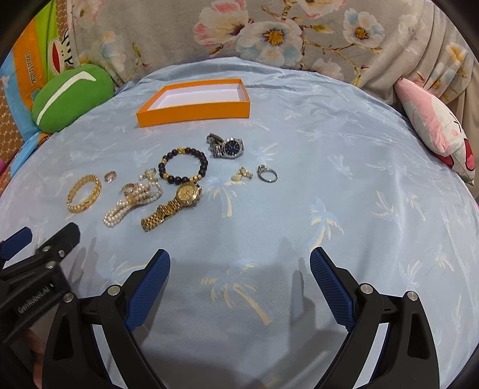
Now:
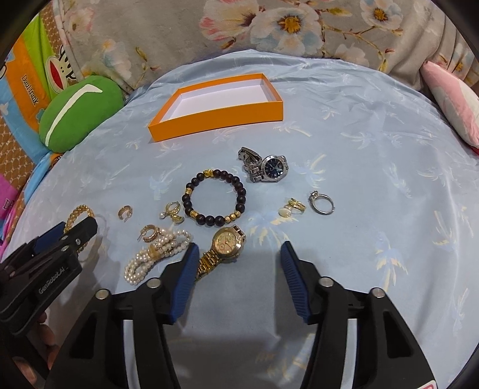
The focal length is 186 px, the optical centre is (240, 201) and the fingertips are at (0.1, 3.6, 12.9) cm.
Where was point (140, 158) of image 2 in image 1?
[126, 139]
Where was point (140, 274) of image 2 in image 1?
[118, 216]
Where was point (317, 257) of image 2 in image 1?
[258, 208]
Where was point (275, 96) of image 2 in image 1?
[246, 98]
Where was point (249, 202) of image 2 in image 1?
[209, 170]
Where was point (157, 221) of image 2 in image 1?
[136, 181]
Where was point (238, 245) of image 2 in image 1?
[195, 194]
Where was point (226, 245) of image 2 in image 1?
[186, 195]
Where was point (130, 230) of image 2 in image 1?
[114, 188]
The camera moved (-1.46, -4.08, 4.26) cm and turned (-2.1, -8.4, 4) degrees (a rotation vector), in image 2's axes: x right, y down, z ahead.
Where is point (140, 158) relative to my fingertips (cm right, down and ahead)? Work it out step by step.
In image 1: (126, 139)
Lens distortion: too large to triangulate
Depth ~ 24.2 cm
Right of the camera ~ -14.9 cm
Down from the camera ~ -6.3 cm
Offset = (right, down, depth) - fingertips = (-14.9, -6.3, 24.2) - (0.1, 3.6, 12.9) = (-15.0, -9.9, 11.3) cm
Between the fingers? no
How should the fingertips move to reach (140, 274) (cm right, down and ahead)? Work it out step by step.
In image 1: (118, 216)
Lens distortion: too large to triangulate
Depth ~ 12.2 cm
Right of the camera ~ -7.9 cm
Down from the camera ~ 5.7 cm
Offset = (right, down, depth) - fingertips = (-7.9, 5.7, 12.2) - (0.1, 3.6, 12.9) = (-8.0, 2.1, -0.7) cm
Between the fingers? no
